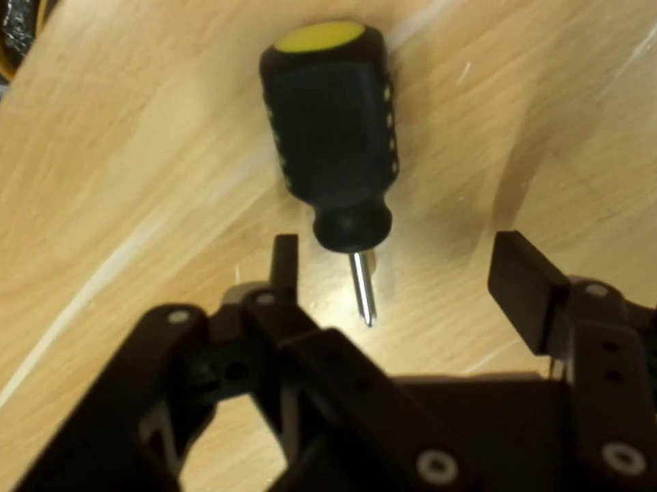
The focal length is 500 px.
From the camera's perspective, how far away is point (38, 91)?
0.183 meters

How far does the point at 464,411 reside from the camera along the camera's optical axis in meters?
0.087

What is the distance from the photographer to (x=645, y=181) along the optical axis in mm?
192

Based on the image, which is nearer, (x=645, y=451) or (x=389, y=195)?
(x=645, y=451)

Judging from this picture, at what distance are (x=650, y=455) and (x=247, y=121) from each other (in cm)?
16.2

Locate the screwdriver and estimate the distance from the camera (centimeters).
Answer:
[335, 129], 15.6 centimeters

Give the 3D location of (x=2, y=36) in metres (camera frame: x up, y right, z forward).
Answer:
(0.107, -0.166, 0.257)

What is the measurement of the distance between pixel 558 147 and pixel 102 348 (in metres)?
0.232

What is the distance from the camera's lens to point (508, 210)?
7.94 inches

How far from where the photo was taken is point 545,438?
0.264ft

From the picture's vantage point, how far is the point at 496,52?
17.1 cm

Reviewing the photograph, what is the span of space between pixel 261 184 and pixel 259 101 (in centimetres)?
3.3

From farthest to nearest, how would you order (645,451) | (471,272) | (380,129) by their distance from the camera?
(471,272) > (380,129) > (645,451)

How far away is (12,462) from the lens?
12.24 inches

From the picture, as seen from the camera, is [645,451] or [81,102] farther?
[81,102]

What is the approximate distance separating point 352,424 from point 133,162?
0.530 ft

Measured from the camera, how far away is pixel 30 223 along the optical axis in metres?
0.216

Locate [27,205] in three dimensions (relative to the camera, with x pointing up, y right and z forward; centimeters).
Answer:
(1.7, -12.6, 21.1)
